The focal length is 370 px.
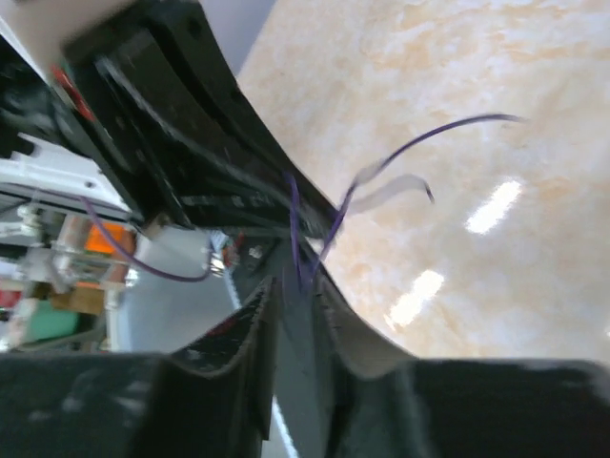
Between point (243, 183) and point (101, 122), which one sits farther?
point (243, 183)

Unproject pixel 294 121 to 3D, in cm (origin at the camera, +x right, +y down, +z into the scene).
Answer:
(-1.3, -14.4, 48.7)

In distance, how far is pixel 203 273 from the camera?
58.3cm

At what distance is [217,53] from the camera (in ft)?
0.532

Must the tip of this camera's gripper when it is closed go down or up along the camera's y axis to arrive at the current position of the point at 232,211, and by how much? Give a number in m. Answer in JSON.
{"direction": "up", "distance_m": 0.031}

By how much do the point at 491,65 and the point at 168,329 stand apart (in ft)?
1.945

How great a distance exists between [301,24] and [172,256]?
0.448 metres

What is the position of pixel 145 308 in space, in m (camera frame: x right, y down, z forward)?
(-0.318, 0.152, 0.741)

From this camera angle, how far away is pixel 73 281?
2.777 ft

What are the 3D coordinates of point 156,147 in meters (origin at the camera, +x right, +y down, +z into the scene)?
(-0.065, -0.037, 0.163)

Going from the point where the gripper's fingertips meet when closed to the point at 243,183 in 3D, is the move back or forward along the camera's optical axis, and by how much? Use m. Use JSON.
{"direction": "forward", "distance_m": 0.027}

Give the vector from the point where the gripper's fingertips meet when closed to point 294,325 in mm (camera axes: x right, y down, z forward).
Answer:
(-8, 79, 246)

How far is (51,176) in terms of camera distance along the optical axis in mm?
396

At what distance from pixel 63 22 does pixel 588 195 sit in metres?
0.279

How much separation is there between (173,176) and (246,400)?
0.142 m

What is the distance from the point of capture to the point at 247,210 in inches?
7.61

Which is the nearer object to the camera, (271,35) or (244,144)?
(244,144)

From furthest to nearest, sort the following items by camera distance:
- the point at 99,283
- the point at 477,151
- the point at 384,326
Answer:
the point at 99,283 > the point at 384,326 > the point at 477,151

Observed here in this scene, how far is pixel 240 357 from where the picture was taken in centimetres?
7.3

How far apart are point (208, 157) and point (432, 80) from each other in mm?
254

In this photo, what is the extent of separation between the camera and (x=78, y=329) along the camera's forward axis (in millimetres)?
2375

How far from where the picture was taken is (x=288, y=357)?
390 millimetres

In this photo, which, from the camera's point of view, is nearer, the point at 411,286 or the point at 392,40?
the point at 411,286

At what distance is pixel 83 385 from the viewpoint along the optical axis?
32mm

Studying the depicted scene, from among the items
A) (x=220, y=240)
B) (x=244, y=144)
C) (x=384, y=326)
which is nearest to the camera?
(x=244, y=144)

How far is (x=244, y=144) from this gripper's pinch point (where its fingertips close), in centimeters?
6.7

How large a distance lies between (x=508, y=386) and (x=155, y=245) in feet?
2.647
